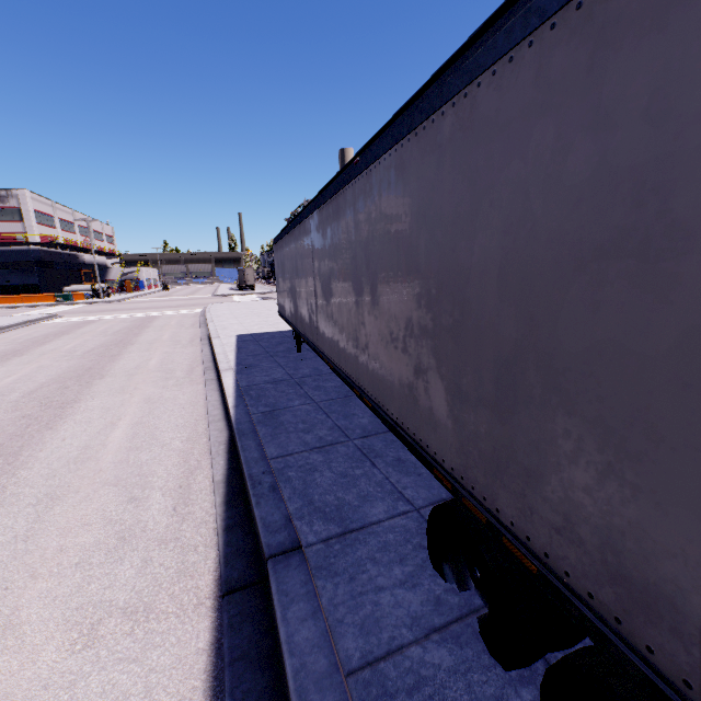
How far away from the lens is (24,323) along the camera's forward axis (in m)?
23.5

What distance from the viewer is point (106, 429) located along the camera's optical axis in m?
6.65

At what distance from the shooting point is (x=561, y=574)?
67.1 inches

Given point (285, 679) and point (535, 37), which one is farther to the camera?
point (285, 679)

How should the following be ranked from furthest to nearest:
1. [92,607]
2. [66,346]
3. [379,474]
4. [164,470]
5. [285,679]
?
[66,346] > [164,470] > [379,474] > [92,607] > [285,679]

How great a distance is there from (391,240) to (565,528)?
97.0 inches

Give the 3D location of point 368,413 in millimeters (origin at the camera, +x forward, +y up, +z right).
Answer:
(6270, -1127, 323)

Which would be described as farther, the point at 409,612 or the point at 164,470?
the point at 164,470

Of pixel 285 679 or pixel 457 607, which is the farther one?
pixel 457 607

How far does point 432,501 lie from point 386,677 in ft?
5.99

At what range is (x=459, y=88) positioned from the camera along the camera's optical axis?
204 cm

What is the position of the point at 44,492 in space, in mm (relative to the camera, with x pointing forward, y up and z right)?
(4750, -1922, -4149)

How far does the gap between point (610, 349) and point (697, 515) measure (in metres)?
0.59

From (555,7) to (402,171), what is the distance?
58.2 inches

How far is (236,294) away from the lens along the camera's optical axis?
156 feet

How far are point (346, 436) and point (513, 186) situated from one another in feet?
14.3

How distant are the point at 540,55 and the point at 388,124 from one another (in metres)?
1.70

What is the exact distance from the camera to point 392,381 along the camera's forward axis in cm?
348

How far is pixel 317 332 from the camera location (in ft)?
22.6

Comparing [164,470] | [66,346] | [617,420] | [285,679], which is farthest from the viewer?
[66,346]

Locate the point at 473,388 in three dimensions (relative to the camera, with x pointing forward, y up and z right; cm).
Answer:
(222, -24, 78)

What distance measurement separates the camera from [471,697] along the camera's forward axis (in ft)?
6.87

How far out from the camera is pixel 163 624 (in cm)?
288
